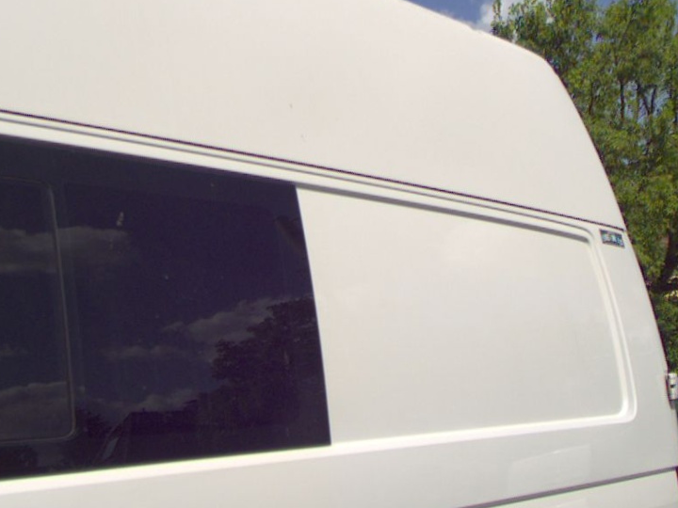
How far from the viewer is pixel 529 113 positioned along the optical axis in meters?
2.90

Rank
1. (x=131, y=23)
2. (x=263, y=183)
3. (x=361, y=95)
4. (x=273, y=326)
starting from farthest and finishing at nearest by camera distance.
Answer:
(x=361, y=95), (x=263, y=183), (x=273, y=326), (x=131, y=23)

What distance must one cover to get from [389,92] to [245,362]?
92cm

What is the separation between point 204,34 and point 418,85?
78 cm

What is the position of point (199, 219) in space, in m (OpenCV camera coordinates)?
(-0.28, -0.06, 1.85)

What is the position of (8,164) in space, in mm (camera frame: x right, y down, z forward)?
(-590, -153, 1659)

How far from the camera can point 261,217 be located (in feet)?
6.88

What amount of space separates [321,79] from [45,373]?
95 centimetres

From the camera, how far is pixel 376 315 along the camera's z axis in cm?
213

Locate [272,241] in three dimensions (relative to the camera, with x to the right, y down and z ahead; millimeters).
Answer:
(-147, -25, 2055)

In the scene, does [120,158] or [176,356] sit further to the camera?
[120,158]

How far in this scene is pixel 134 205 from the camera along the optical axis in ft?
6.02

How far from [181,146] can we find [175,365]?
0.41 meters

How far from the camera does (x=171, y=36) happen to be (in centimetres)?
185

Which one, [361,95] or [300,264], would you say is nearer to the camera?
[300,264]

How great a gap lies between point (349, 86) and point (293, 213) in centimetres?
39

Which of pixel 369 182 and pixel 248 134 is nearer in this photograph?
pixel 248 134

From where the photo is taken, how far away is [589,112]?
127 inches

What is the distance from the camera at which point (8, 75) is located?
1.76 metres

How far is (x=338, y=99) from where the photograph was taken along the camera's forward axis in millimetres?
2248

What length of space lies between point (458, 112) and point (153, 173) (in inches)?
40.4

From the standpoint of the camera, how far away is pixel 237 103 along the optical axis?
1935 mm

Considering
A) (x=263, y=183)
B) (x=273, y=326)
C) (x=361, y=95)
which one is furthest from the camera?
(x=361, y=95)
